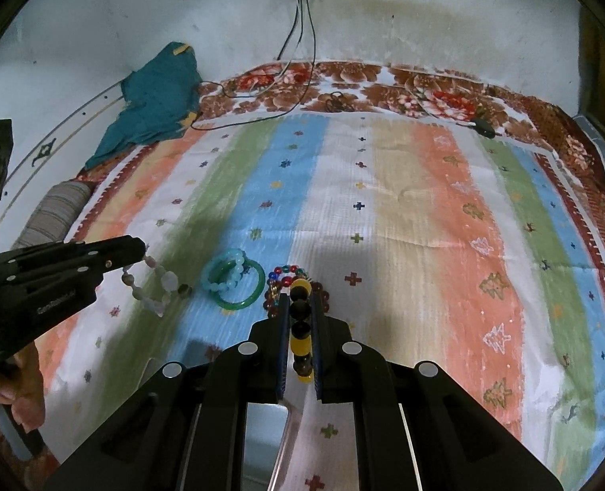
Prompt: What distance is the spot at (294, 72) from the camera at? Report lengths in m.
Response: 0.727 m

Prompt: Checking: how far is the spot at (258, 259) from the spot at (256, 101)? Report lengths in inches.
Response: 23.5 in

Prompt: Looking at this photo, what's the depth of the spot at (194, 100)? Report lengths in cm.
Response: 72.3 cm

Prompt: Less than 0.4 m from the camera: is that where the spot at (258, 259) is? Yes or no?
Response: yes

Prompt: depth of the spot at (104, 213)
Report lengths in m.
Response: 0.448 m

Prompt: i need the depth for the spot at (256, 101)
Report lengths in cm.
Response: 67.0 cm

